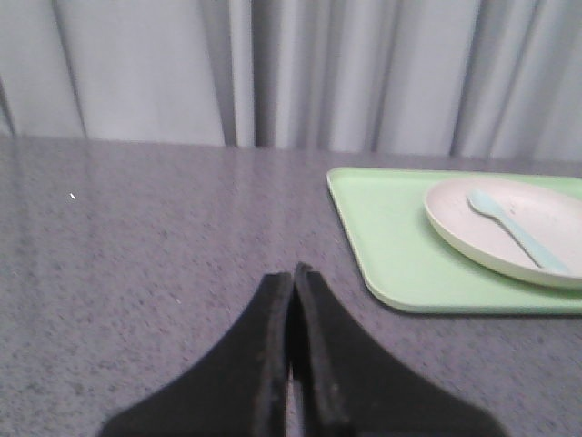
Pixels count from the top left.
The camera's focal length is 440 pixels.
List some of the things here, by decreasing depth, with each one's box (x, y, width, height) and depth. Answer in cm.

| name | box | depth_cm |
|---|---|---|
| white curtain | [0, 0, 582, 160] | 66.0 |
| light blue utensil | [467, 189, 103, 85] | 52.7 |
| pale pink plate | [425, 177, 157, 112] | 51.0 |
| green tray | [327, 168, 255, 146] | 42.2 |

